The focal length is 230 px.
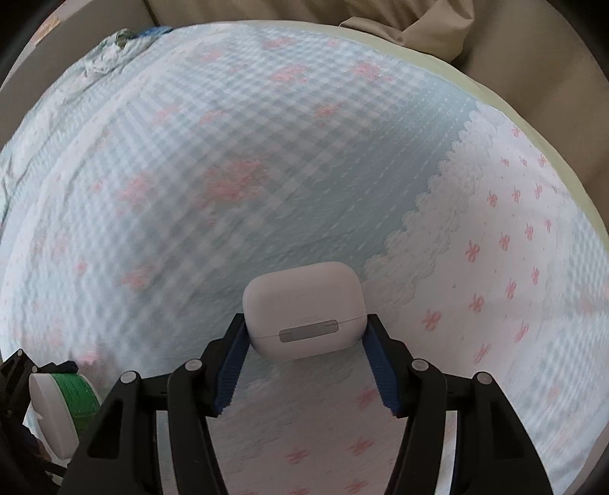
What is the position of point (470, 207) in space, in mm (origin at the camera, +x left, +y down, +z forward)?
(-124, -38, 139)

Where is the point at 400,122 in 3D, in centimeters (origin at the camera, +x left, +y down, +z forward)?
(-8.3, -11.8, 16.5)

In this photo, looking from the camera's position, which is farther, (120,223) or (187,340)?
(120,223)

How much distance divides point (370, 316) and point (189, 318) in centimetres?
10.8

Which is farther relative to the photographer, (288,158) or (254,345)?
(288,158)

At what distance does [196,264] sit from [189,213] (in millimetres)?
40

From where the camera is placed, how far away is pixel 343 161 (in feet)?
0.51

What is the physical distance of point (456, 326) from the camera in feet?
0.39

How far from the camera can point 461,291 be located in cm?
12.3

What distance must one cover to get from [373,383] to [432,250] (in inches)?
3.48

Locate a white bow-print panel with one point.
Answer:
(495, 286)

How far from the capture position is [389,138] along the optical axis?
6.30 inches

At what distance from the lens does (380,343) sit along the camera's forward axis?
0.08 meters

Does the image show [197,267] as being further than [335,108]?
No

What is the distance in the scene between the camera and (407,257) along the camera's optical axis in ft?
0.43

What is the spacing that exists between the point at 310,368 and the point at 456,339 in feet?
0.30

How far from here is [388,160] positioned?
6.06 inches

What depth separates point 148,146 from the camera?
181 millimetres
